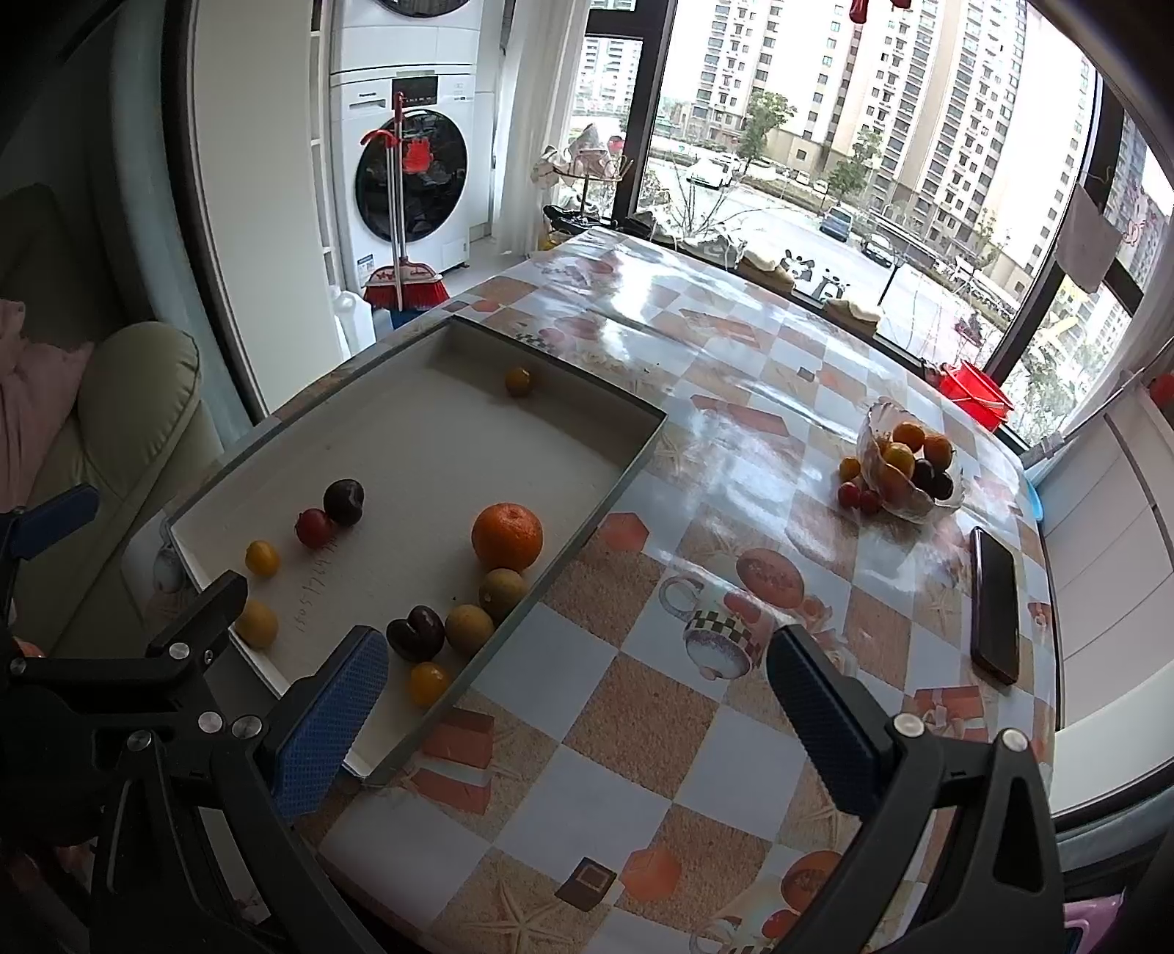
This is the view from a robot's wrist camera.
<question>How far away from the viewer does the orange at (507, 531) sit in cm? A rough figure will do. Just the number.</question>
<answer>23</answer>
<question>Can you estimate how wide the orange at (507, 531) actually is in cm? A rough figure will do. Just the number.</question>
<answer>4</answer>
